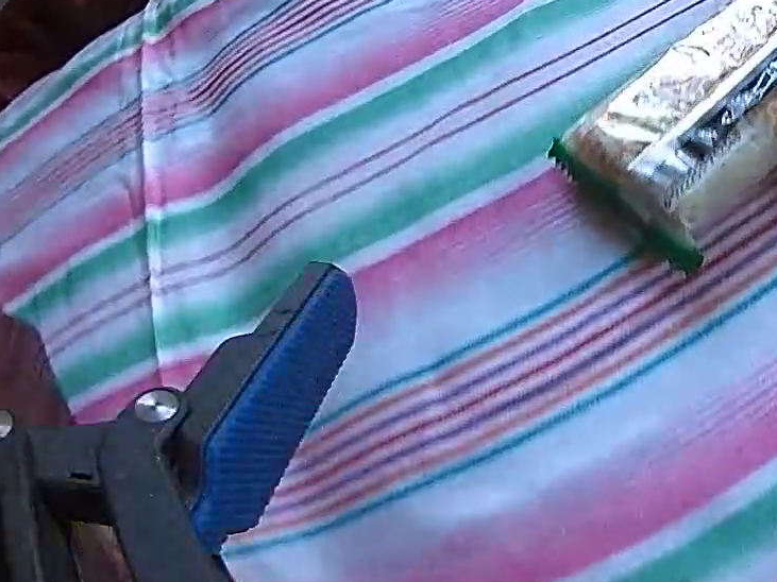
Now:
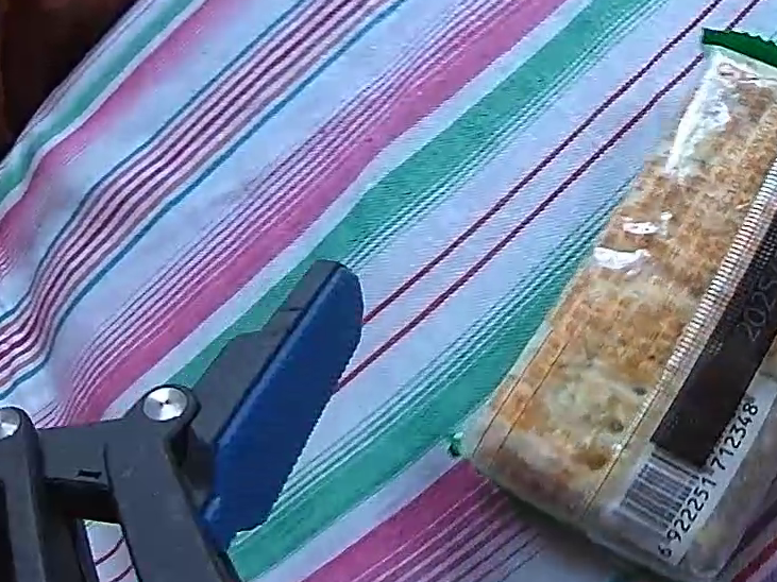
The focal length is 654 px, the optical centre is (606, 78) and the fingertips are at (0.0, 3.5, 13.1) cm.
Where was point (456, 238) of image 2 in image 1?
[576, 47]
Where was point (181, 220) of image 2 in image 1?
[375, 19]
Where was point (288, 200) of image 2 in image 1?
[464, 15]
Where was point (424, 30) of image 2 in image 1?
out of view
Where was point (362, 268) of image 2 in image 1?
[509, 55]
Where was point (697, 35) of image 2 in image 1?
out of view
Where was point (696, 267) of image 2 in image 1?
[725, 65]
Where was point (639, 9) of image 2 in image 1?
out of view
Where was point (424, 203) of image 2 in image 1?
[558, 26]
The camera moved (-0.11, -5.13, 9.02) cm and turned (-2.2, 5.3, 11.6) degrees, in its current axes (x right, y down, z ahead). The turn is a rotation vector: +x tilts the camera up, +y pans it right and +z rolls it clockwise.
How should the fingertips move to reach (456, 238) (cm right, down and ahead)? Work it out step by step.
In image 1: (576, 47)
Lens distortion: small
With the camera's turn undone = (576, 47) rotated by (2.2, -5.3, -11.6) degrees = (507, 34)
Parallax in y = 34 - 238 = -204 px
Pixels from centre = 34 - 78 = -44 px
Depth = (focal length · move down - pixels from centre · move ahead) / parallax = (654 · (-5.13) - (-44) · 9.02) / (-204) = (-3355.02 - (-396.88)) / (-204) = -2958.14 / (-204) = 14.5 cm
Right of the camera ≈ -3.5 cm
Down from the camera ≈ 3.7 cm
From the fingertips = (right, down, depth) - fingertips = (-3.5, 3.7, 14.5) - (0.0, 3.5, 13.1) = (-3.5, 0.2, 1.4) cm
Would closing now pinch that exact spot? maybe
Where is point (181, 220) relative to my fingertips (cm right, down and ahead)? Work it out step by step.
In image 1: (375, 19)
Lens distortion: too large to triangulate
Depth by eye ≈ 15.4 cm
Right of the camera ≈ -12.1 cm
Down from the camera ≈ 4.0 cm
From the fingertips = (right, down, depth) - fingertips = (-12.1, 4.0, 15.4) - (0.0, 3.5, 13.1) = (-12.1, 0.5, 2.3) cm
Would closing now pinch that exact spot? no
